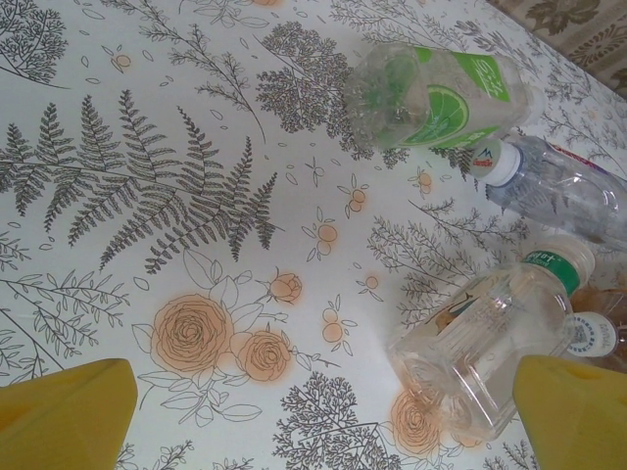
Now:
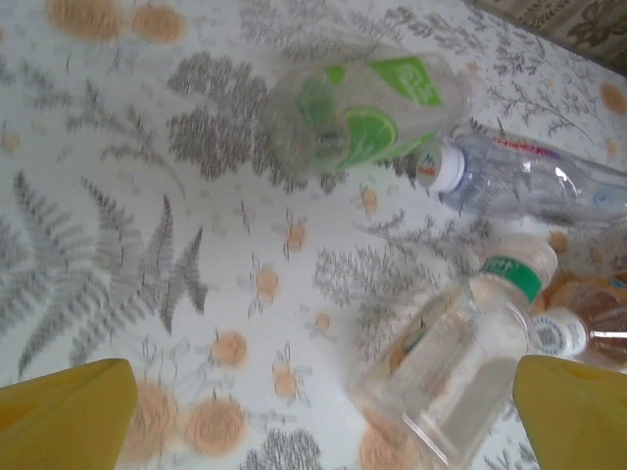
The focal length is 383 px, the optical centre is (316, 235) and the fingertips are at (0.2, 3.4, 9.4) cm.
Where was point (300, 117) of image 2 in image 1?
[384, 85]
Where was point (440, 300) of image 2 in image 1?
[485, 279]
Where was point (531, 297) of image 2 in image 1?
[569, 292]
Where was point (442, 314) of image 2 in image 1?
[488, 290]
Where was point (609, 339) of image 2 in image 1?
out of view
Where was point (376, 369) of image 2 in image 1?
[421, 330]
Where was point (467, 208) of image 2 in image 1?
[510, 209]
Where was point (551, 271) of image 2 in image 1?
[588, 274]
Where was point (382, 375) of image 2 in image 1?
[429, 333]
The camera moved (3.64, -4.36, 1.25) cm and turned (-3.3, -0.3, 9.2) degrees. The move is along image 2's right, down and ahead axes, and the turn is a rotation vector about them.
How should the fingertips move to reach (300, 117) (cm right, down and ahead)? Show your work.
Match in image 1: (384, 85)
Lens distortion: small
Without the rotation = (384, 85) rotated by (3.3, 0.3, -9.2) degrees = (361, 49)
Disparity in y = 49 - 117 = -68 px
Pixels from centre = 49 - 235 = -186 px
Depth = (focal length · move down - pixels from centre · move ahead) / disparity = (383 · (-4.36) - (-186) · 1.25) / (-68) = (-1669.88 - (-232.5)) / (-68) = -1437.38 / (-68) = 21.1 cm
Right of the camera = (x - centre x) · depth / focal length = (300 - 316) · 21.1 / 383 = -0.9 cm
Down from the camera = (y - centre y) · depth / focal length = (117 - 235) · 21.1 / 383 = -6.5 cm
From the fingertips = (right, down, depth) - fingertips = (-0.9, -6.5, 21.1) - (0.2, 3.4, 9.4) = (-1.1, -9.9, 11.7) cm
Would closing now pinch that exact spot? no
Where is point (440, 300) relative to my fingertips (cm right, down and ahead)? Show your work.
Match in image 1: (485, 279)
Lens distortion: small
Without the rotation = (485, 279) rotated by (3.3, 0.3, -9.2) degrees = (490, 229)
Disparity in y = 229 - 300 = -71 px
Pixels from centre = 229 - 235 = -6 px
Depth = (focal length · move down - pixels from centre · move ahead) / disparity = (383 · (-4.36) - (-6) · 1.25) / (-71) = (-1669.88 - (-7.5)) / (-71) = -1662.38 / (-71) = 23.4 cm
Right of the camera = (x - centre x) · depth / focal length = (440 - 316) · 23.4 / 383 = 7.6 cm
Down from the camera = (y - centre y) · depth / focal length = (300 - 235) · 23.4 / 383 = 4.0 cm
From the fingertips = (right, down, depth) - fingertips = (7.6, 4.0, 23.4) - (0.2, 3.4, 9.4) = (7.4, 0.6, 14.0) cm
Would closing now pinch that exact spot? no
